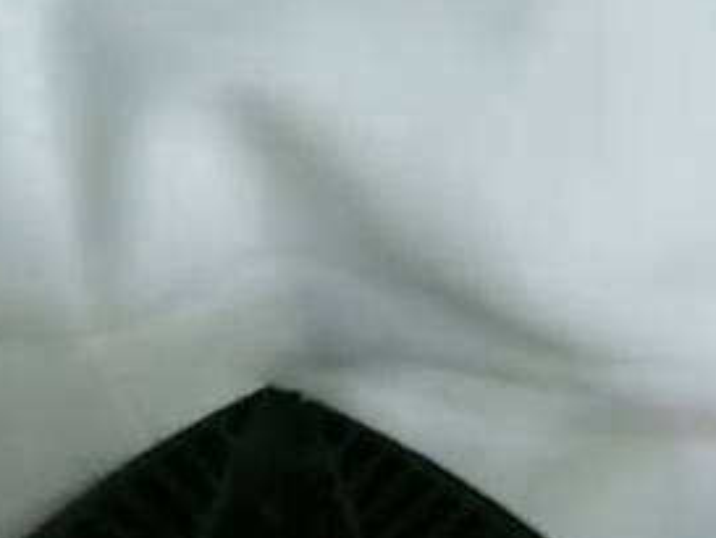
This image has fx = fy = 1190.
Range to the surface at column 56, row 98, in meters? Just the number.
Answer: 0.132
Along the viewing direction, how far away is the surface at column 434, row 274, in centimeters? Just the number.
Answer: 13.8
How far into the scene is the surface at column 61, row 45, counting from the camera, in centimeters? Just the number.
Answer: 13.0
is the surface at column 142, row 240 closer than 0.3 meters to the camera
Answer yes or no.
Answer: yes
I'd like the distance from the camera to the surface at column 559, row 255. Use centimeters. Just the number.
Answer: 13.4
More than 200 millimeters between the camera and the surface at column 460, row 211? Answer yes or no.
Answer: no
